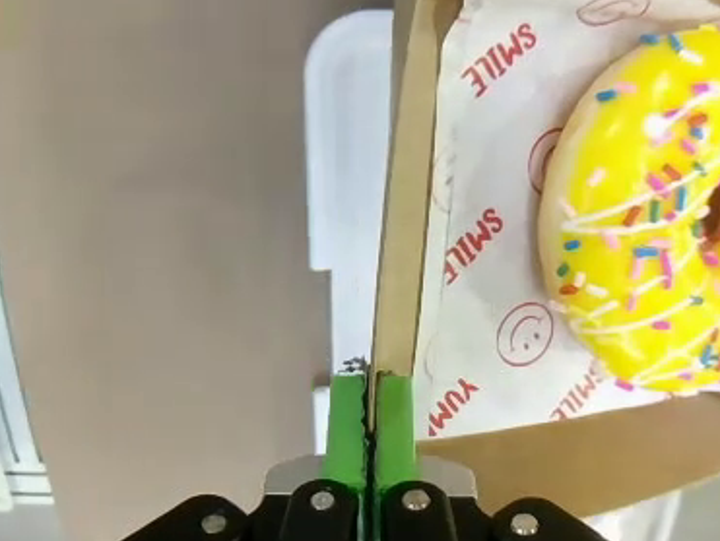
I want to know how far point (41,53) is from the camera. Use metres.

0.446

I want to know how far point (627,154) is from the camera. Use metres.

0.140

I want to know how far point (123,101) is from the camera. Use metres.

0.466

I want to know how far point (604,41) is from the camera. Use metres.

0.153

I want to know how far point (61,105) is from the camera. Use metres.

0.461

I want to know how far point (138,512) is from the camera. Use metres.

0.585

